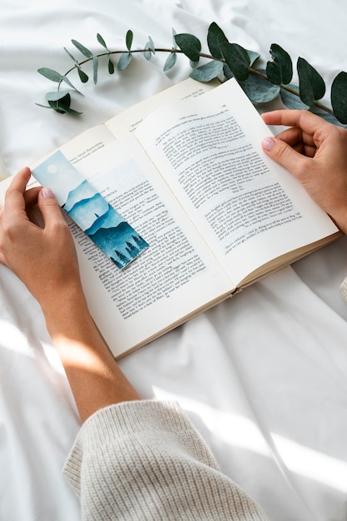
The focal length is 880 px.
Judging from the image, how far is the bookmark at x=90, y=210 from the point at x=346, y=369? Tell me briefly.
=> It's about 29.3 centimetres.
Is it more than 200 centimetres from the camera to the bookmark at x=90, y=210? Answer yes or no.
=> no
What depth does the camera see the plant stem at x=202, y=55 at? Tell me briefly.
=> I'd say 96.7 centimetres.
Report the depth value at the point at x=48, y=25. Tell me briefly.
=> It's 100.0 centimetres away.
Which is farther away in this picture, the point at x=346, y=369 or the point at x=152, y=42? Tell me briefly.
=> The point at x=152, y=42 lies farther out.
